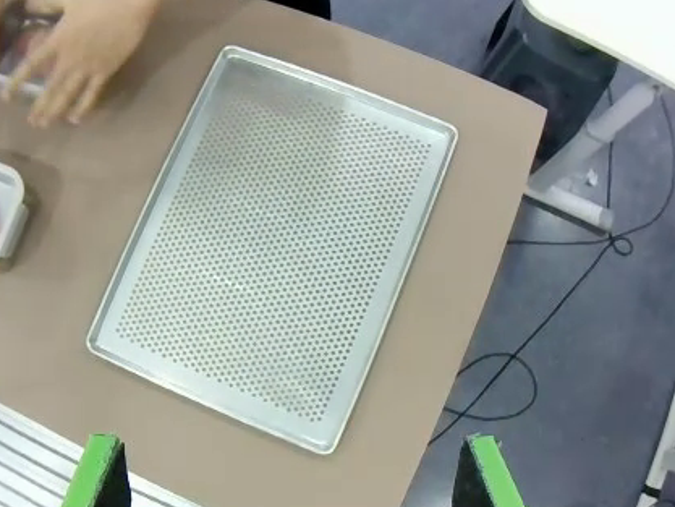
Input: Any idea how far the tray at <275, 248> is from the spot at <416, 311>?
[1] 100 mm [2] 173 mm
Output: [2] 173 mm
Input: Of the spot at <538, 83> and the tray at <275, 248>, which has the smaller depth?
[1] the tray at <275, 248> [2] the spot at <538, 83>
Output: [1] the tray at <275, 248>
Input: Determine whether the spot at <169, 358> is located at a distance greater than 500 mm from the camera.
[1] No [2] Yes
Output: [2] Yes
Input: how far between the spot at <169, 358> and the spot at <580, 358>
[1] 1272 mm [2] 1924 mm
Output: [1] 1272 mm
